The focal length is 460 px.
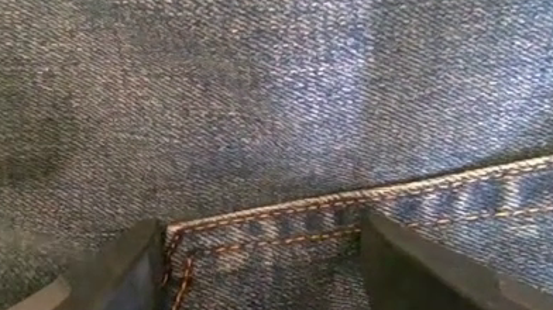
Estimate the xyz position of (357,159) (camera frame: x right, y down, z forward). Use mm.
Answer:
(19, 1, 111)

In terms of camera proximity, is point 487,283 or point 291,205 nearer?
point 487,283

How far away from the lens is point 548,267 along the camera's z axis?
114mm

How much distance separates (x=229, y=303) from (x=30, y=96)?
0.067 meters

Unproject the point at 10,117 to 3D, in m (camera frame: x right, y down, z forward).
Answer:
(-0.062, -0.009, 0.100)

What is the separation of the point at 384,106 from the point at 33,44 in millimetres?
82

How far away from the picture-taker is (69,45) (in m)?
0.101

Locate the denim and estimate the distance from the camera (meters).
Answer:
(258, 248), 0.108 meters

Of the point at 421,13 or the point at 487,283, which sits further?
the point at 421,13

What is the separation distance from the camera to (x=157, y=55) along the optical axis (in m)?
0.103

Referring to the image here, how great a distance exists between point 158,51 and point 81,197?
0.039 m

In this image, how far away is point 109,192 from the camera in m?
0.104

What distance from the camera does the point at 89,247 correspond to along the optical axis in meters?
0.102

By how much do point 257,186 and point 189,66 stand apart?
0.106 feet

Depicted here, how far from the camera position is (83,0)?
10.0 centimetres

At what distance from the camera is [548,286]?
0.112 meters

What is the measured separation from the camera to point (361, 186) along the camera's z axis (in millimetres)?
112

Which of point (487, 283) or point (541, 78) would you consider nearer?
point (487, 283)
